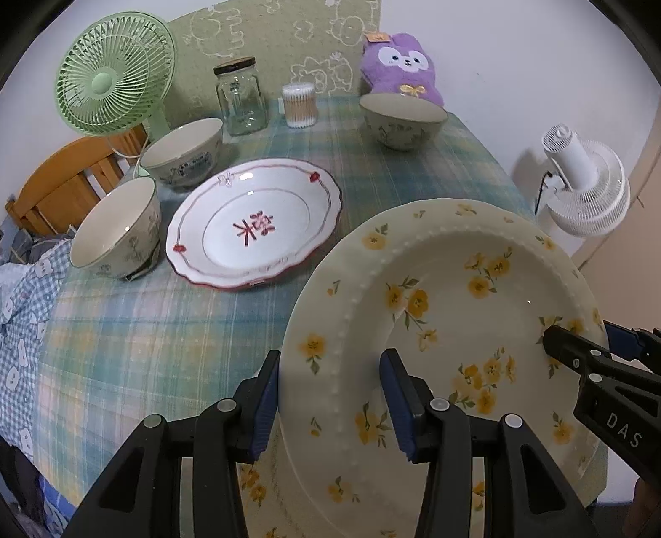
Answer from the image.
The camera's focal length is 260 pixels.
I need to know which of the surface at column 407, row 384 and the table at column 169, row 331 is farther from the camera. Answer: The table at column 169, row 331
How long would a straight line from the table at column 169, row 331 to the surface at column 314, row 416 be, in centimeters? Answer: 17.3 centimeters
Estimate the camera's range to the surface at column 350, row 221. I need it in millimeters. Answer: 257 millimeters
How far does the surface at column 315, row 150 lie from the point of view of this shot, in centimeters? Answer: 34.6 centimeters
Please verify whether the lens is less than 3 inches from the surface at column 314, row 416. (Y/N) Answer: N
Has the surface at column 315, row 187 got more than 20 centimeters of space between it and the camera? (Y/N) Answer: Y
